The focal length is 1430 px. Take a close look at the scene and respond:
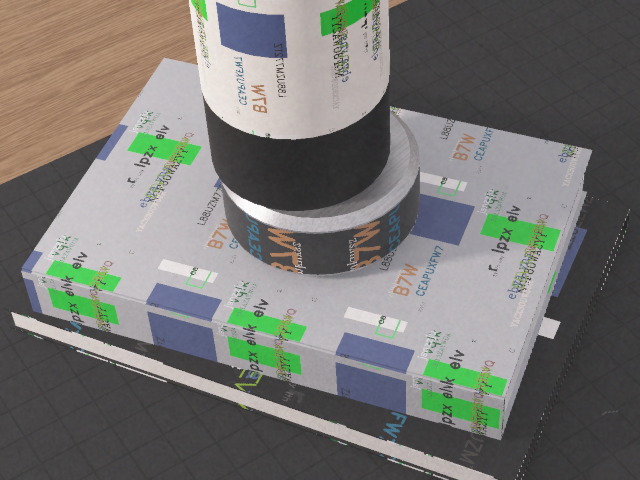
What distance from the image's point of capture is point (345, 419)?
58.7 cm

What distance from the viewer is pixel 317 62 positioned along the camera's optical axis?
1.725 ft

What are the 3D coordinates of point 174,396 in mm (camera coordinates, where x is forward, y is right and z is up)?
(617, -63, -67)

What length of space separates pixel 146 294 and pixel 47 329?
0.205ft

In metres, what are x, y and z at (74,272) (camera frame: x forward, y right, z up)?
(0.612, -0.105, -0.014)

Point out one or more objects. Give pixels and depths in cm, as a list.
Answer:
- book (329, 332): 58.3 cm

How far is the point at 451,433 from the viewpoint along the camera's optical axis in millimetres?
580

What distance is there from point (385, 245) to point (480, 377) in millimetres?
72

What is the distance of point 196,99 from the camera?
2.242 feet

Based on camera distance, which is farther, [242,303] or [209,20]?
[242,303]

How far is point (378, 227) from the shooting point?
58.7cm

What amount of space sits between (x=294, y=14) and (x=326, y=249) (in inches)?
4.54

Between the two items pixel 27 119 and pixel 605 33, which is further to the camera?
pixel 27 119

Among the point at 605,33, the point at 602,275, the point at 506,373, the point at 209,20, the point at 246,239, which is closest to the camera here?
the point at 209,20

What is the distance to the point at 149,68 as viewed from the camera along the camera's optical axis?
6.061 ft

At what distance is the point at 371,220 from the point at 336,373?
0.06 meters

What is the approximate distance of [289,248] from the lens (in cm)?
58.9

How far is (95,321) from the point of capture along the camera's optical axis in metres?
0.62
